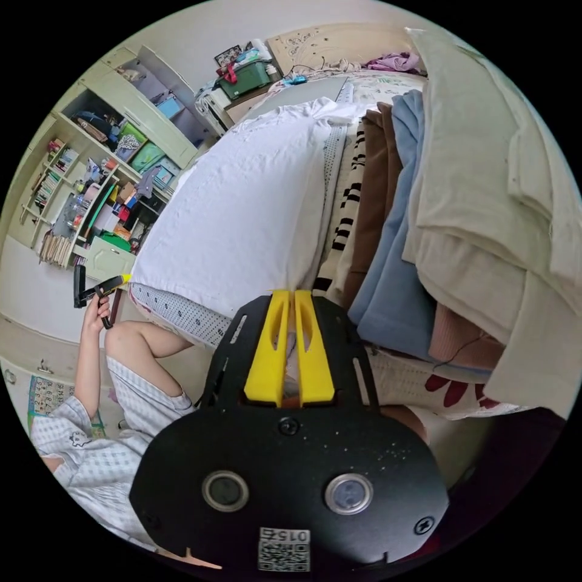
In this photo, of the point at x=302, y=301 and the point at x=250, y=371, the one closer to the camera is the point at x=250, y=371.
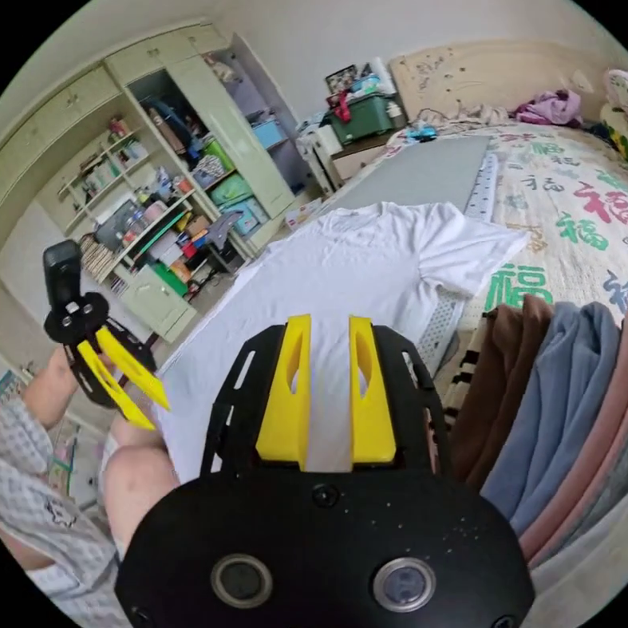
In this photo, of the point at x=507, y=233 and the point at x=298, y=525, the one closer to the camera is the point at x=298, y=525.
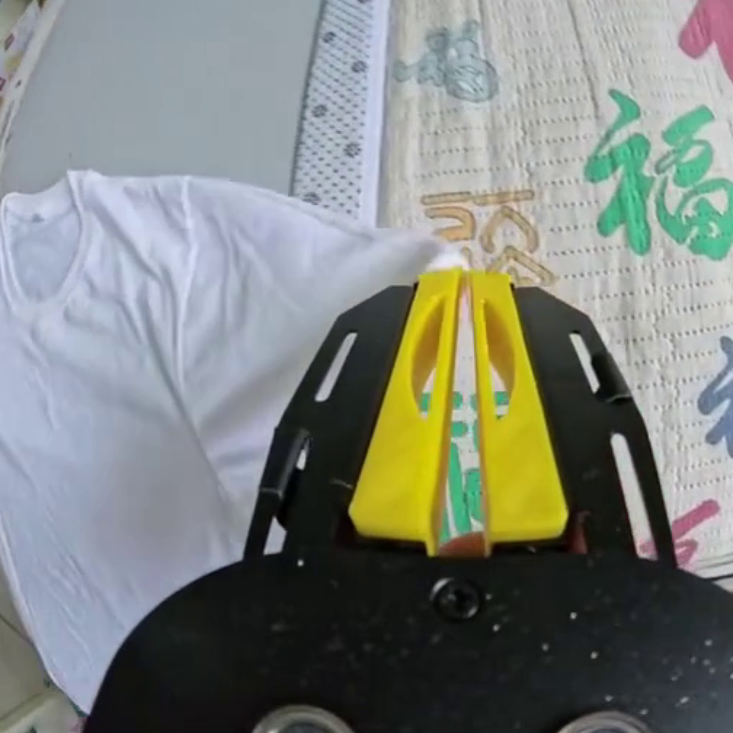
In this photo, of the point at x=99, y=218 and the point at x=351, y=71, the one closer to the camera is the point at x=351, y=71.
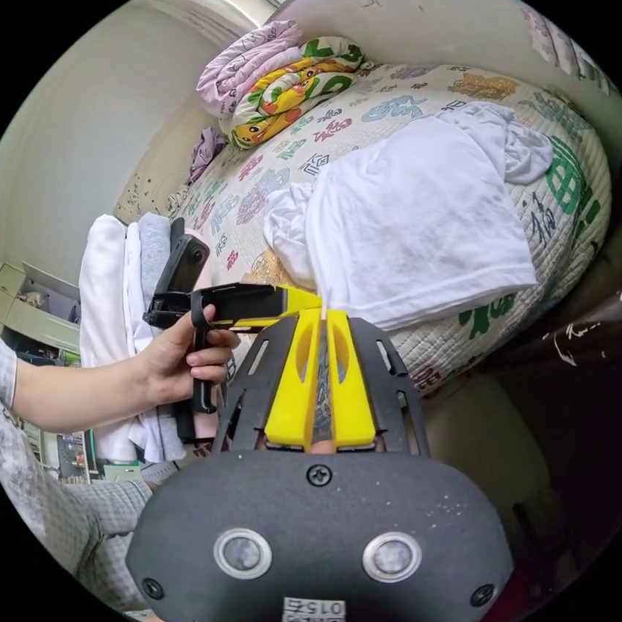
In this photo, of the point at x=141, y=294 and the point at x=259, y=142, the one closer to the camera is the point at x=141, y=294.
